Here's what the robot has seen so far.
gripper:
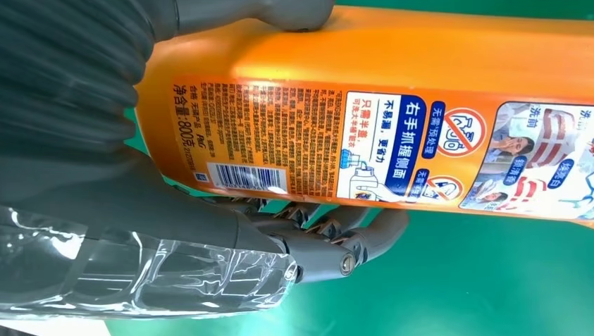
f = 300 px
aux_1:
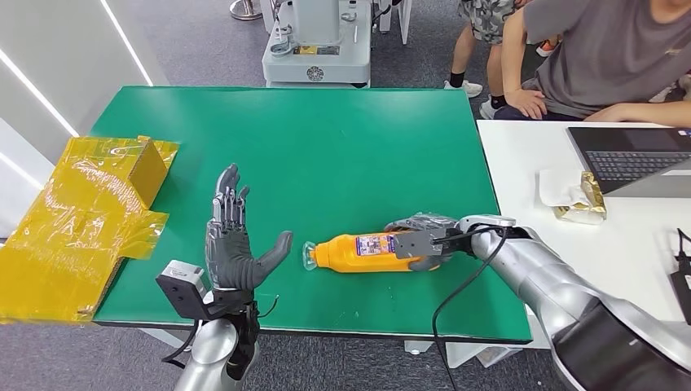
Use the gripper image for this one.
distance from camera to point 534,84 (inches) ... 4
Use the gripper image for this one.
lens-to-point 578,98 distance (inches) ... 4
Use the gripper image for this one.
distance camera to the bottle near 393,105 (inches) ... 4
